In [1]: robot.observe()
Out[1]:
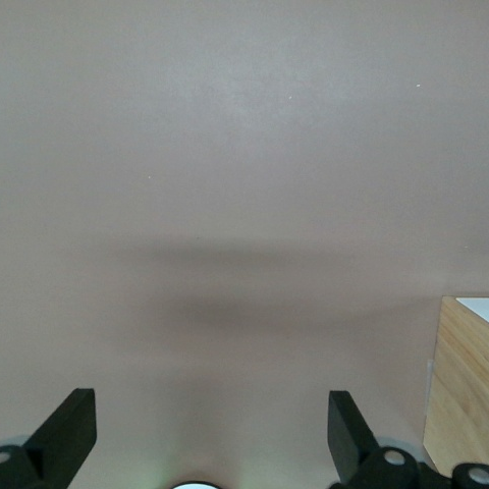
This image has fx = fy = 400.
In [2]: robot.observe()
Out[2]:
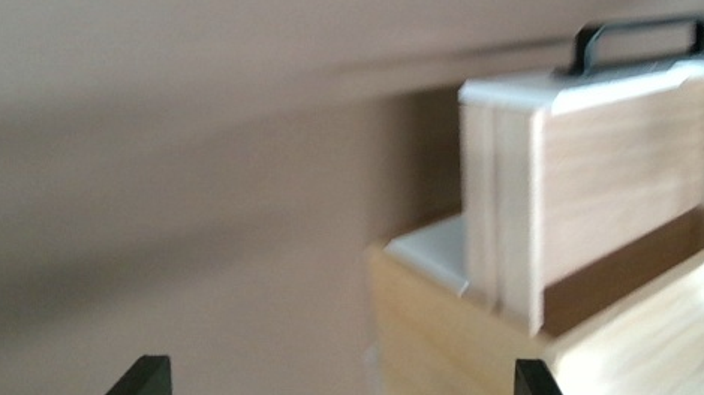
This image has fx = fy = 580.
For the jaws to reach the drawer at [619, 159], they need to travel 0.228 m right, 0.021 m up and 0.372 m forward.
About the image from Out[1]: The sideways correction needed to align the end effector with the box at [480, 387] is 0.300 m right.
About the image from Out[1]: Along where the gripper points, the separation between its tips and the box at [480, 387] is 0.296 m.
